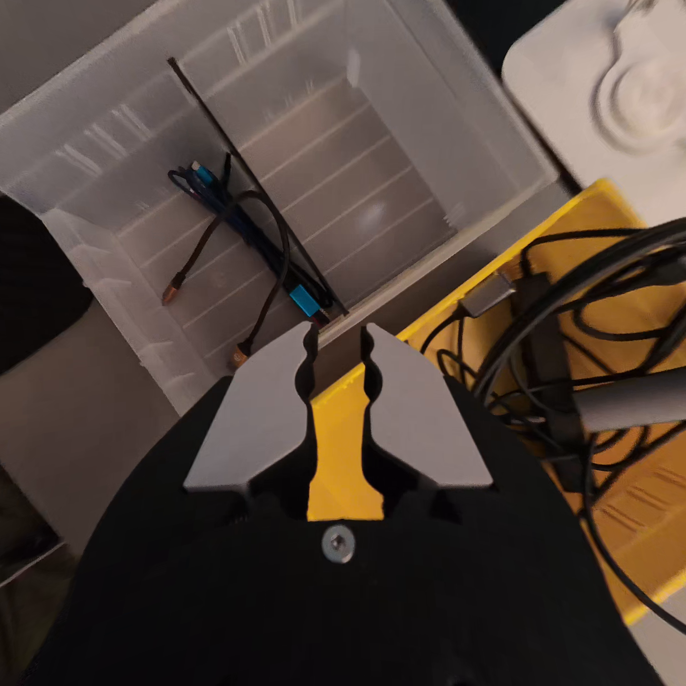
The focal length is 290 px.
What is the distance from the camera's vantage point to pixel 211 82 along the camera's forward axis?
0.210 m

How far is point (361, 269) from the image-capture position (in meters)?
0.268

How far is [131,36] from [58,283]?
0.200 meters

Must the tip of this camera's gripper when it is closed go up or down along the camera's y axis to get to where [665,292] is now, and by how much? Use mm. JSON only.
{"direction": "up", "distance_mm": 24}

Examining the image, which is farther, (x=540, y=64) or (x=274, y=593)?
(x=540, y=64)

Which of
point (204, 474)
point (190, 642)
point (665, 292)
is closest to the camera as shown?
point (190, 642)

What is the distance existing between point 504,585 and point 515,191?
220 mm

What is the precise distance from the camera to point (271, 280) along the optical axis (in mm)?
269

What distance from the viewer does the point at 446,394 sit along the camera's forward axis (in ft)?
0.287

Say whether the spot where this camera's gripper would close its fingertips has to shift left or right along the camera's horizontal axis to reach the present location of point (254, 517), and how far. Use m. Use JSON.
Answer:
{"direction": "left", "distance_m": 0.016}

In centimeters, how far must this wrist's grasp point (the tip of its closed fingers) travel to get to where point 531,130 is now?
28.6

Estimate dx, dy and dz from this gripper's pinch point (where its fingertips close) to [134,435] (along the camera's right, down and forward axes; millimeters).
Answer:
(-197, 95, 128)

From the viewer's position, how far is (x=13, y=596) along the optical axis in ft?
0.899

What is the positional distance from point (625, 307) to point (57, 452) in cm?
49.2

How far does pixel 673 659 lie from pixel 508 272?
0.393 meters

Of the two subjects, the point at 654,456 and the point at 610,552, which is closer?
the point at 610,552

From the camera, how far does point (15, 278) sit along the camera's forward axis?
0.253 meters

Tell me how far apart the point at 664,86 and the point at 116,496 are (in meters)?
0.459

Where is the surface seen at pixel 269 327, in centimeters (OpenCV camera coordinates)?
(-6.9, -1.4, 27.0)

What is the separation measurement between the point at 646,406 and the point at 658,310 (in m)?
0.063

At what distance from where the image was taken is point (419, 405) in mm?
84

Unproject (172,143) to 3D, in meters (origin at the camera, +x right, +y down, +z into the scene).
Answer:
(-0.138, -0.161, 0.232)

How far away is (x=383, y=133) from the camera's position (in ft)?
0.872

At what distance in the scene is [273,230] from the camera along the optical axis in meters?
0.267

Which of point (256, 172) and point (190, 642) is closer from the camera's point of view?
point (190, 642)

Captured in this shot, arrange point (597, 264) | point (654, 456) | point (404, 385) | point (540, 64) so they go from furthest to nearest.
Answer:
point (540, 64) > point (654, 456) > point (597, 264) > point (404, 385)

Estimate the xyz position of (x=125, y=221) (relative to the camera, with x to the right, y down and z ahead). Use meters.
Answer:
(-0.201, -0.112, 0.266)
